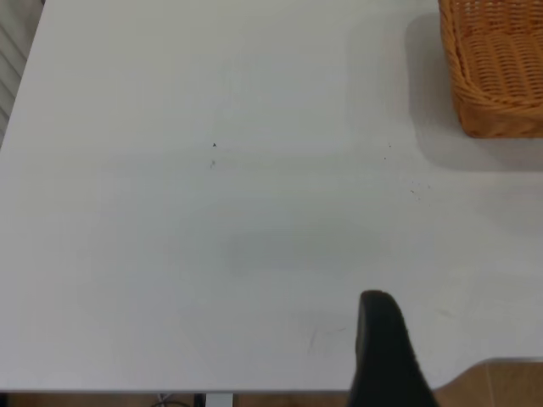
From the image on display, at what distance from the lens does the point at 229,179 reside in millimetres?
493

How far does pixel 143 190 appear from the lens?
0.489 metres

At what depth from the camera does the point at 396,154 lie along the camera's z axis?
499 millimetres

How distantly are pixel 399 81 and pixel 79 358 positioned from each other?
39.8 centimetres

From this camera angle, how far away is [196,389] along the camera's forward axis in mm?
408

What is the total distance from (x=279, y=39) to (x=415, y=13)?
0.502ft

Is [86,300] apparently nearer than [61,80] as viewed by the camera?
Yes

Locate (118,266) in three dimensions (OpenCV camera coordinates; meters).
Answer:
(-0.139, 0.050, 0.456)

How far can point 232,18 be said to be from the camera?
0.585 m

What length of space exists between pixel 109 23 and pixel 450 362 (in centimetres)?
49.3

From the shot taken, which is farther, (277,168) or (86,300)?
(277,168)

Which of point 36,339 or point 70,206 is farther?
point 70,206

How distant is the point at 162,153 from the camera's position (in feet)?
1.665

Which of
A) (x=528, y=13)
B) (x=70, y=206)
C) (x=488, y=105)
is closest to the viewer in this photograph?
(x=488, y=105)

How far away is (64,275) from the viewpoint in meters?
0.453

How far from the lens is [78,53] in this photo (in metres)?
0.568

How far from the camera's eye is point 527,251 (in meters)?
0.451

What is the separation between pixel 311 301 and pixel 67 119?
30.8cm

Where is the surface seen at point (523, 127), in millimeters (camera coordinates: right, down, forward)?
(210, -70, 448)

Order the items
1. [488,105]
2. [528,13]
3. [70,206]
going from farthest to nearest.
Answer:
[528,13] > [70,206] > [488,105]

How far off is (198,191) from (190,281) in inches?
3.52

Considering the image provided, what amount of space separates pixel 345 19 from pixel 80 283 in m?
0.391

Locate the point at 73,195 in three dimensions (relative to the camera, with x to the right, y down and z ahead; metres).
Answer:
(-0.190, -0.013, 0.489)
